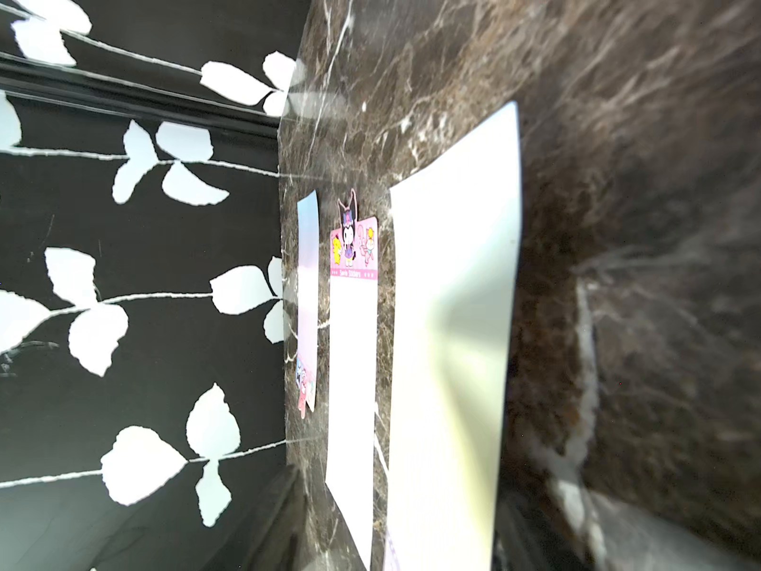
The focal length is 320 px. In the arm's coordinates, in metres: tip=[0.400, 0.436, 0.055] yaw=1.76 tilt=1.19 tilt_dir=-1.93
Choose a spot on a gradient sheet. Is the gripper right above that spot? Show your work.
Gradient sheet: pixel (452, 321)
Going straight down, the gripper lands at: (483, 454)
Offset right in the picture ≈ -0.014 m
Offset up in the picture ≈ 0.041 m
Picture right, in the arm's axes = (cos(yaw), sin(yaw)) = (cos(1.76), sin(1.76)) = (-0.188, 0.982)
Picture up, in the arm's axes = (-sin(yaw), cos(yaw)) = (-0.982, -0.188)
Move = offset right × picture right + offset up × picture up = -0.014 × (-0.188, 0.982) + 0.041 × (-0.982, -0.188) = (-0.038, -0.021) m
Target = tip + move = (0.400, 0.436) + (-0.038, -0.021) = (0.362, 0.415) m
Length of the move = √((-0.038)² + (-0.021)²) = 0.043 m
Lined up (within 0.02 m)? 0.043 ≥ 0.02, so no
